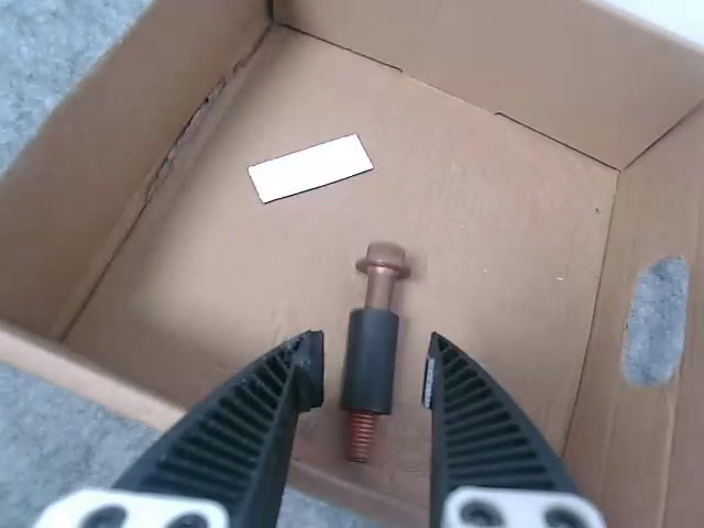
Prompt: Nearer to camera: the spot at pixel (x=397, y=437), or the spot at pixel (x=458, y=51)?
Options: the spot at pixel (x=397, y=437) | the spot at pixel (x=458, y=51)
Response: the spot at pixel (x=397, y=437)

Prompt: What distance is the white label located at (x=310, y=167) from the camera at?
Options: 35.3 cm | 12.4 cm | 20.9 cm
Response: 20.9 cm

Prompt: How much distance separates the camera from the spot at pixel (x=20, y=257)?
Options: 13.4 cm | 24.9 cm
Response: 13.4 cm

